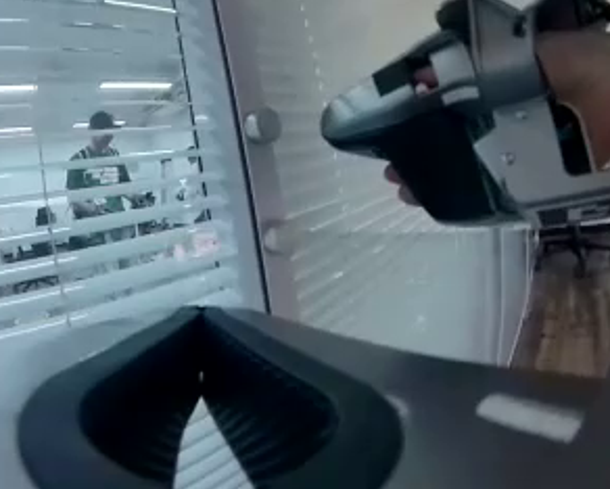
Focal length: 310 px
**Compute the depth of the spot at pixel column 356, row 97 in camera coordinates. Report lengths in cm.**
18.0 centimetres

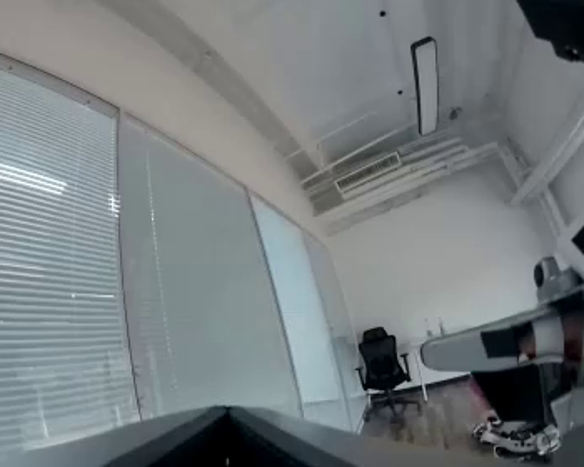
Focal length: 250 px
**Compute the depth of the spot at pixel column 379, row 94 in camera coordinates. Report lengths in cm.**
224.6 centimetres

